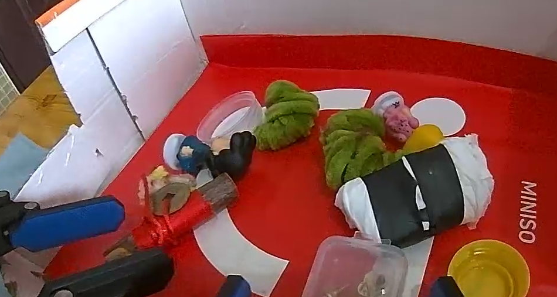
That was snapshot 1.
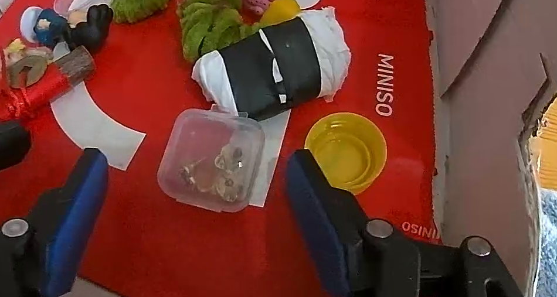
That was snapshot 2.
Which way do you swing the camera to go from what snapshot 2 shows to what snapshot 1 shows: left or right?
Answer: left
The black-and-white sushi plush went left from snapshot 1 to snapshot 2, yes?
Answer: yes
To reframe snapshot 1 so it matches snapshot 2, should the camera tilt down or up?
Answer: down
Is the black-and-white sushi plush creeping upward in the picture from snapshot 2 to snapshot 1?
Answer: no
